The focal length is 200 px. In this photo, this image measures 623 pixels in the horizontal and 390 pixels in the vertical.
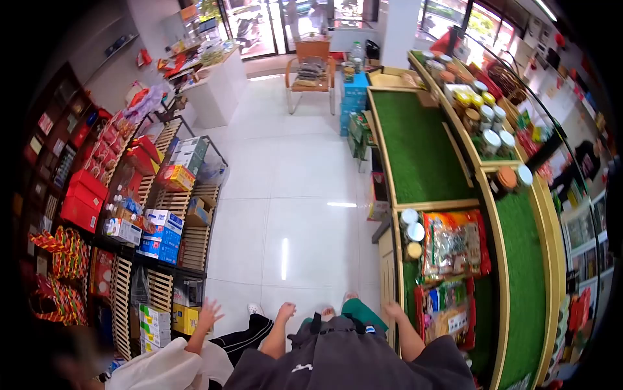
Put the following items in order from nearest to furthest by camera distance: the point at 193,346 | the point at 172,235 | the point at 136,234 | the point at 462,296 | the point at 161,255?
the point at 193,346, the point at 462,296, the point at 136,234, the point at 161,255, the point at 172,235

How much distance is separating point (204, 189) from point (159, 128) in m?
0.852

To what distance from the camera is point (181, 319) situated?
1.091 metres

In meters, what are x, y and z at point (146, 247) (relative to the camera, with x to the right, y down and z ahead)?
(-1.166, 0.289, 0.954)

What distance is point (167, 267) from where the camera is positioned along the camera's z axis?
1.073 metres

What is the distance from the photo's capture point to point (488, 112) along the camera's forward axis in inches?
24.06

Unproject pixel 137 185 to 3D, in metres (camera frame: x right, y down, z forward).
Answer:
(-1.335, -0.142, 1.017)

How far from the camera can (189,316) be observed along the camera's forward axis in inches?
43.47

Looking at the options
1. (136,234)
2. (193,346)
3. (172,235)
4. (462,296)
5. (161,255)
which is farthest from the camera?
(172,235)

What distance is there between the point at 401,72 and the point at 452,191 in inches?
63.84

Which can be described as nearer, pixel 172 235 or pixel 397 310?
pixel 397 310

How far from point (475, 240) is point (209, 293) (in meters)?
2.047

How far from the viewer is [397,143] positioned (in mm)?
1224

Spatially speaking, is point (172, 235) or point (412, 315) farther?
point (172, 235)

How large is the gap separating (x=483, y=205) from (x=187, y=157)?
2.017m

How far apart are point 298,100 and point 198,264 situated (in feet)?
7.697

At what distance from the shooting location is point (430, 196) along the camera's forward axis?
3.807ft

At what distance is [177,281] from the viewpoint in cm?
127.4

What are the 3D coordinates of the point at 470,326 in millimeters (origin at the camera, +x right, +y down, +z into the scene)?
(787, 631, 653)

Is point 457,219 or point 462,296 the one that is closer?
point 462,296

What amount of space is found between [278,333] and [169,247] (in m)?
1.033

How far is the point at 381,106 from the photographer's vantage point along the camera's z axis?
1357 mm

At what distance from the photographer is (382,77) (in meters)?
1.696
